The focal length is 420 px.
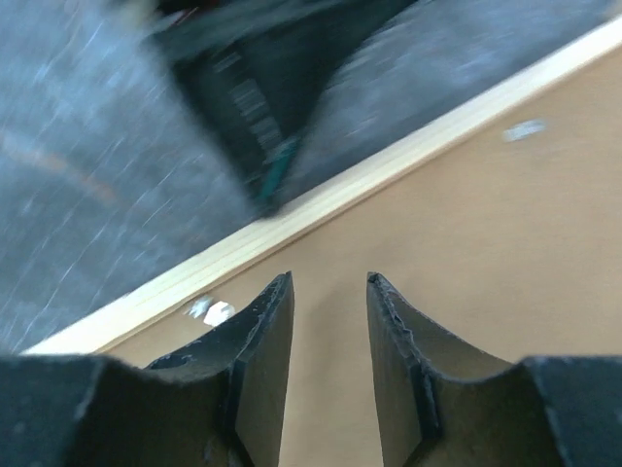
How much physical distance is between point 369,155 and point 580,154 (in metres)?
0.118

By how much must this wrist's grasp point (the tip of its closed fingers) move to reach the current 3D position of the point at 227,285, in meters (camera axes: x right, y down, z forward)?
(-0.045, 0.007, 0.047)

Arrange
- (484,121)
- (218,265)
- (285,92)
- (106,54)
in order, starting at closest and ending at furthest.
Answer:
(285,92) < (218,265) < (484,121) < (106,54)

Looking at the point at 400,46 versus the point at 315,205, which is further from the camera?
the point at 400,46

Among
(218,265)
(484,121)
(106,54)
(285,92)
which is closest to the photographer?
(285,92)

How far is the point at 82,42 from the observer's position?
0.247 metres

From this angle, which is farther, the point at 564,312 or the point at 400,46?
the point at 400,46

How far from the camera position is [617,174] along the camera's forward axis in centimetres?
22.2

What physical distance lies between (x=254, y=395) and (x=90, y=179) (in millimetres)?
186

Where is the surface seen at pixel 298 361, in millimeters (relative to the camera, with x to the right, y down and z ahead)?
(-5, 56, 185)

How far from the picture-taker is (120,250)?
0.693 ft

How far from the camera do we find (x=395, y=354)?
0.083 metres

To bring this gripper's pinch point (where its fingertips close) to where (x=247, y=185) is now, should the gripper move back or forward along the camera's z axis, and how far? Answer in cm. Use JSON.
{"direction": "forward", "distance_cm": 3.0}

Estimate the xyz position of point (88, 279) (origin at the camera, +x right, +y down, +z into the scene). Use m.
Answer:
(-0.106, 0.022, 0.207)

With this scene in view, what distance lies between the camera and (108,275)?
8.17 inches

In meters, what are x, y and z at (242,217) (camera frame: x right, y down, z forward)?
(-0.034, -0.008, 0.216)

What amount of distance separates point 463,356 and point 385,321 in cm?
2.7

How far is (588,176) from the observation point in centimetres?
22.1

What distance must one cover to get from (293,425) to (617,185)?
0.211 meters

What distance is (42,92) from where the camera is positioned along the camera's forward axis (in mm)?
237

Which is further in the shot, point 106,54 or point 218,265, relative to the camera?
point 106,54

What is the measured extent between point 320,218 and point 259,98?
63mm

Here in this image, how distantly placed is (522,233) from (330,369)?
11.5 cm

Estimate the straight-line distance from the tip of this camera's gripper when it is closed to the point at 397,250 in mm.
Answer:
63

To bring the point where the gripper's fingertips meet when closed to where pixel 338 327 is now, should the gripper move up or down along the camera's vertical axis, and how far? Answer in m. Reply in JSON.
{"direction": "down", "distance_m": 0.025}

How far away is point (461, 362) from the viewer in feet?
0.233

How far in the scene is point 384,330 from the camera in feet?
0.334
